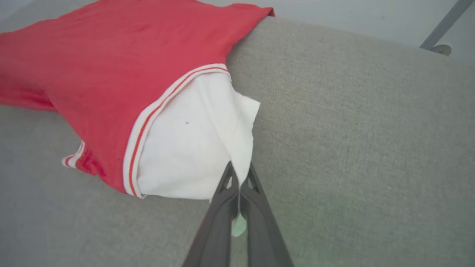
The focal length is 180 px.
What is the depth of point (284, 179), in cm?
17.1
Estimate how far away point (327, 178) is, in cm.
16.9
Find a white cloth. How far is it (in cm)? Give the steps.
Location: (206, 117)
Opposite edges: (189, 198), (208, 73)
Apparent size = sqrt((208 - 189)^2 + (198 - 73)^2) = 126 px
Real size ≈ 10.3 cm
Distance = focal length * real size / apparent size = 180 * 10.3 / 126 = 14.7 cm
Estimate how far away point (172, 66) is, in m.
0.198
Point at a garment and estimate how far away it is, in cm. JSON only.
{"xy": [98, 64], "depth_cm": 20.9}
